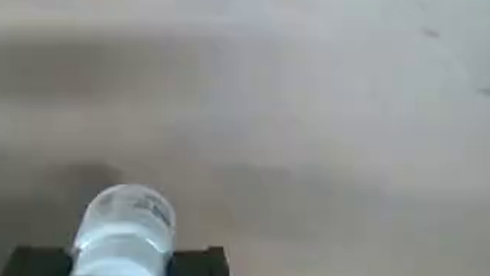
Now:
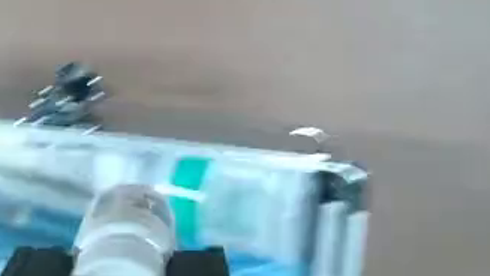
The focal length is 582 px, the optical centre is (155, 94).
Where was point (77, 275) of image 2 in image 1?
on the gripper
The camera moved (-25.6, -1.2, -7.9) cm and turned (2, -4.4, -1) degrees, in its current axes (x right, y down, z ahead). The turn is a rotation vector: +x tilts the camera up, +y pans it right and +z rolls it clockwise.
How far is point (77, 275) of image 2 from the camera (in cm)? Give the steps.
Match in image 1: it moves with the camera, so can't triangulate
Depth ≈ 12.8 cm
